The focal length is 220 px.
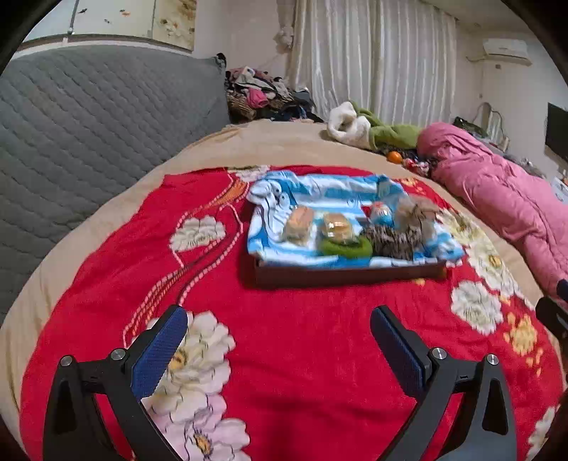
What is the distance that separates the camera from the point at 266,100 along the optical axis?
1468 mm

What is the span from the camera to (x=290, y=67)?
1.965m

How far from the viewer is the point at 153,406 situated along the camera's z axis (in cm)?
13.3

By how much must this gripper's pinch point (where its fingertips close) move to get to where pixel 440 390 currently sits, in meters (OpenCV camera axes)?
(0.050, 0.012, -0.088)

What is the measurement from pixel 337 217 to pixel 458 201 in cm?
56.8

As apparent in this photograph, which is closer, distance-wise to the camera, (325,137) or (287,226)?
(287,226)

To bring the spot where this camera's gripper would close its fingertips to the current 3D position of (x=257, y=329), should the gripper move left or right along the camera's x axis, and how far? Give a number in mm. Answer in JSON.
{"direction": "left", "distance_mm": 25}

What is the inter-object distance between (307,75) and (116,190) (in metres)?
2.419

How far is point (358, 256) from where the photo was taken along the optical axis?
0.284 meters

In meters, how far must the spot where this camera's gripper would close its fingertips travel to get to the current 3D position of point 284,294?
0.141

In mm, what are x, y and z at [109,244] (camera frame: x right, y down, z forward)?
(-288, 2, 287)

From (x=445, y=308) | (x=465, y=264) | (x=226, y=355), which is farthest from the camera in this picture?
(x=465, y=264)

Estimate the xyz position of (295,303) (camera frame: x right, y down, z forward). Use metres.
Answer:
(0.018, 0.073, 0.258)

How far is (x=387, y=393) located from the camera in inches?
6.08

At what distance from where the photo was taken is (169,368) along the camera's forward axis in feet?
0.564

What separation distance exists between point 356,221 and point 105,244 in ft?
1.515

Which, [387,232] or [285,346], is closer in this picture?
[285,346]

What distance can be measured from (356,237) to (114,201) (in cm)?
62.0

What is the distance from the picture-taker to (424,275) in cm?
28.7

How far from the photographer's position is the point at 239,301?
0.253m

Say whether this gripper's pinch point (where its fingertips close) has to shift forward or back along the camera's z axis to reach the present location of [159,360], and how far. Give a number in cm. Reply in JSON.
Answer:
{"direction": "back", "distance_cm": 5.7}

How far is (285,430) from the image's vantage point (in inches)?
5.36

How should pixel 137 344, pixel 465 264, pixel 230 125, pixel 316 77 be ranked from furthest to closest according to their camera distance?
pixel 316 77 → pixel 230 125 → pixel 465 264 → pixel 137 344

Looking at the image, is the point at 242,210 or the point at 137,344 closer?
the point at 137,344

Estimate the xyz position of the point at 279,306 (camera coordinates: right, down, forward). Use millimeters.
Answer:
(-2, 75, 254)

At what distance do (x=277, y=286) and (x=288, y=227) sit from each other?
0.355ft

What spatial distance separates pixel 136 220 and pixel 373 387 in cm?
44.4
